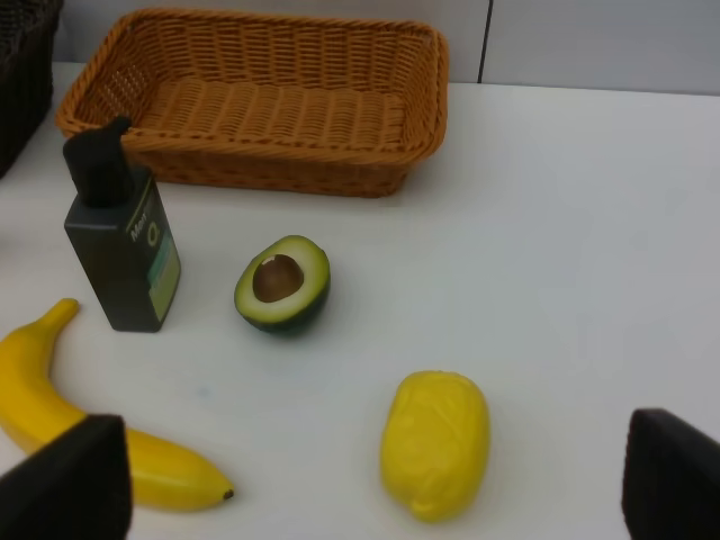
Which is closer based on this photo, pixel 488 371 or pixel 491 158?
pixel 488 371

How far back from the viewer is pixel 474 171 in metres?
0.58

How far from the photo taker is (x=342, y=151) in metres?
0.49

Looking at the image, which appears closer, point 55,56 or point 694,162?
point 694,162

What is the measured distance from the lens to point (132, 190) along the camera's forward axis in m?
0.41

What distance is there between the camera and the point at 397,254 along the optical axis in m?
0.51

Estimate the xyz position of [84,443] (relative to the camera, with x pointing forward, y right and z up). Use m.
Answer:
(0.102, -0.041, -0.025)

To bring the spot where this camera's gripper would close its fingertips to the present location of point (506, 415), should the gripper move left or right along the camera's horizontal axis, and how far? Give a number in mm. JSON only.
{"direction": "right", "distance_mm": 87}

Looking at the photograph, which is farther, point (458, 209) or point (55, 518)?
point (458, 209)

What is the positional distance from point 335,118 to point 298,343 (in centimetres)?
24.2

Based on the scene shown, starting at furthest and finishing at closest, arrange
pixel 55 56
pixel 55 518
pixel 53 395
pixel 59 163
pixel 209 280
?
pixel 55 56, pixel 59 163, pixel 209 280, pixel 53 395, pixel 55 518

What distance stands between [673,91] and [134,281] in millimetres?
526

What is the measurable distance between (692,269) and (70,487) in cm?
49.9

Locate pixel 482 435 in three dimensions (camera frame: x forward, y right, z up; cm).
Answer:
(36.0, 6.5, -8.5)

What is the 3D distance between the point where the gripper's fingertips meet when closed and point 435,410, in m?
0.25

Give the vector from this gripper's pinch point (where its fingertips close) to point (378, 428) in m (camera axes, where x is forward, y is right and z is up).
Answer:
(0.296, 0.007, -0.063)

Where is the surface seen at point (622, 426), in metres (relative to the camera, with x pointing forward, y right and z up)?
(0.417, 0.161, -0.093)

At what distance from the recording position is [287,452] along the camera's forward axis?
1.328ft

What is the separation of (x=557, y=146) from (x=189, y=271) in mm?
335

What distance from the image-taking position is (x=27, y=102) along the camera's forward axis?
0.58 metres

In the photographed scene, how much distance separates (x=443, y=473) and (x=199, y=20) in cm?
46.3

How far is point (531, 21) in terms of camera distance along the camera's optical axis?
61.3 centimetres

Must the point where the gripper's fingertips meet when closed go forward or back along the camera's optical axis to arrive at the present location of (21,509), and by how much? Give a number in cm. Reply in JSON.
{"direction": "back", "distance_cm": 3.5}

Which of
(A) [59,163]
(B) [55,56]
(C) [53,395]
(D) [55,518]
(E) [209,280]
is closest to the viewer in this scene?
(D) [55,518]

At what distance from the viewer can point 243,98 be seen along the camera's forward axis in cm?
63.0

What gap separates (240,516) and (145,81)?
413mm

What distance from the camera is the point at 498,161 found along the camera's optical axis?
0.59 meters
